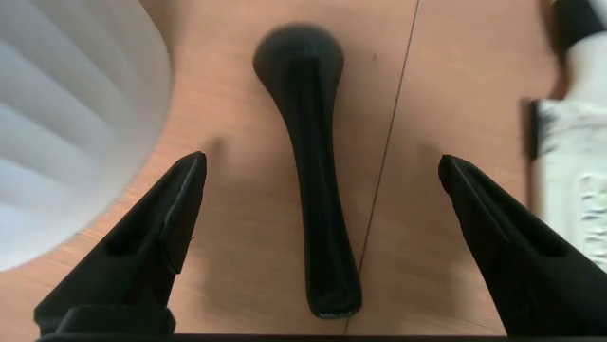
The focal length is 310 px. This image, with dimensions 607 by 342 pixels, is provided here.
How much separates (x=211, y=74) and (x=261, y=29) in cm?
3.9

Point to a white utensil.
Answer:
[570,180]

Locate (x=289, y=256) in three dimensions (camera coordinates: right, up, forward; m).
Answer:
(-0.006, -0.043, 0.154)

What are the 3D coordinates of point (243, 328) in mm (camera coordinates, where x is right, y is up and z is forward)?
(-28, -74, 145)

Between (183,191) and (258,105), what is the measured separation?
0.281ft

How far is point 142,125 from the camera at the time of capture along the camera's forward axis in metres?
0.152

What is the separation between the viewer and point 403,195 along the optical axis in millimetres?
160

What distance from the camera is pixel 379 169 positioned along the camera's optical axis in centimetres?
16.3

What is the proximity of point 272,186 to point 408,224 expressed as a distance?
72 mm

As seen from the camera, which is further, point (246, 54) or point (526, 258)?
point (246, 54)

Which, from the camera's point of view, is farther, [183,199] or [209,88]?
[209,88]

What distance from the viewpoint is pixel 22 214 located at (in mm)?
125

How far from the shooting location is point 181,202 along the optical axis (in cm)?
9.6

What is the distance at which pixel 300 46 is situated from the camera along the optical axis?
16.5 centimetres

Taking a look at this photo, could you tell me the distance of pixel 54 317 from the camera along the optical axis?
0.060 meters

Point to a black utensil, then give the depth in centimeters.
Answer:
[311,190], 14.6 centimeters

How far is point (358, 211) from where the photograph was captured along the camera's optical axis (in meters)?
0.159

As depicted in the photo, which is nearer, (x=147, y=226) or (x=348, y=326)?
(x=147, y=226)

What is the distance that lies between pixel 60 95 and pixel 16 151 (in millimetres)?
24
